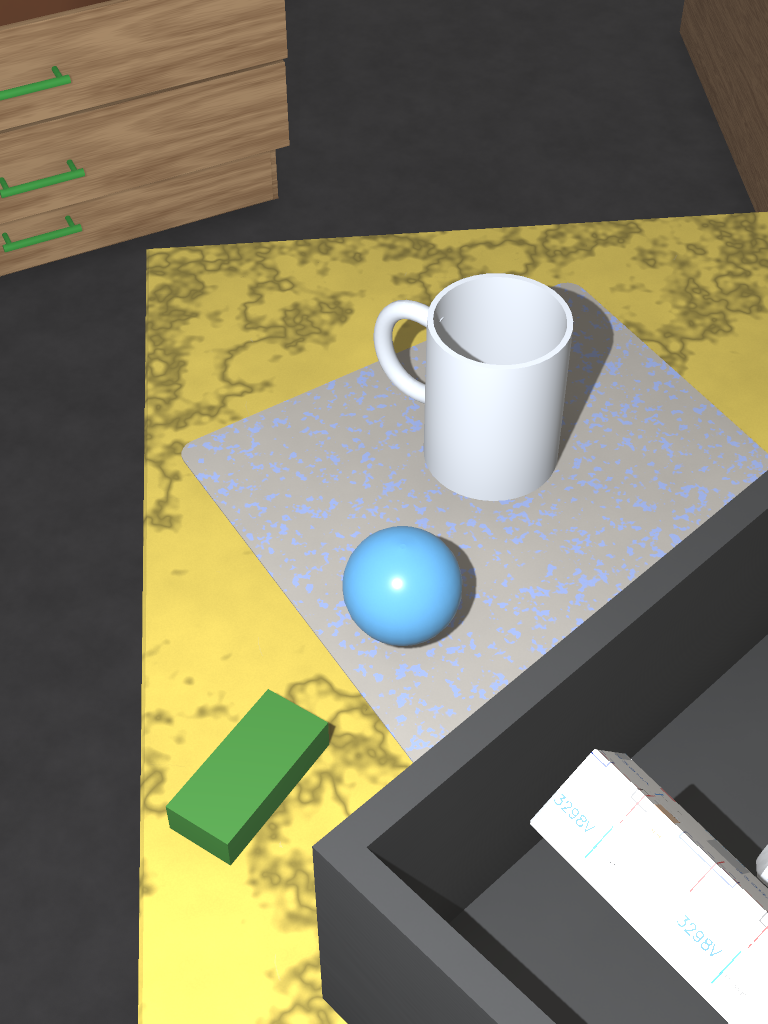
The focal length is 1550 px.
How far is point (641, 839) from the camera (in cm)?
51.5
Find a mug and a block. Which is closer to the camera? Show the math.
Mug: at (483, 404), depth ≈ 75.7 cm
Block: at (248, 776), depth ≈ 67.4 cm
Compare the depths: 67.4 < 75.7
Closer to the camera: block
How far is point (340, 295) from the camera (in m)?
0.919
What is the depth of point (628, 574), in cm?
77.3
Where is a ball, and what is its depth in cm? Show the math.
Location: (402, 585)
Endpoints: (402, 526), (402, 645)
Span in the image = 645 - 526 = 119 px
Actual span ≈ 5.5 cm
Distance from the camera = focal length × actual span / span in the image = 1550 × 5.5 / 119 = 71.6 cm
